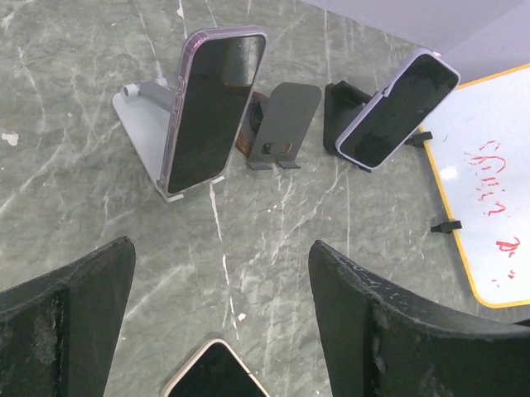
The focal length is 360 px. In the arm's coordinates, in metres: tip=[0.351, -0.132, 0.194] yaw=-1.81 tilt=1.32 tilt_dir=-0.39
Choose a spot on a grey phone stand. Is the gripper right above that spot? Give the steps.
Grey phone stand: at (281, 113)
Where the gripper would land: (115, 293)
Gap right in the image ≈ 0.132 m
Gap up in the image ≈ 0.190 m
Image right, in the arm's axes = (cos(yaw), sin(yaw)) = (cos(-1.81), sin(-1.81)) = (-0.237, -0.972)
Image up, in the arm's axes = (-sin(yaw), cos(yaw)) = (0.972, -0.237)
Move = gap right × image right + gap up × image up = 0.132 × (-0.237, -0.972) + 0.190 × (0.972, -0.237) = (0.153, -0.173) m
Goal = tip + move = (0.351, -0.132) + (0.153, -0.173) = (0.504, -0.305) m
Length of the move = √(0.153² + (-0.173)²) = 0.231 m
Lined up (within 0.02 m)? 0.231 ≥ 0.02, so no
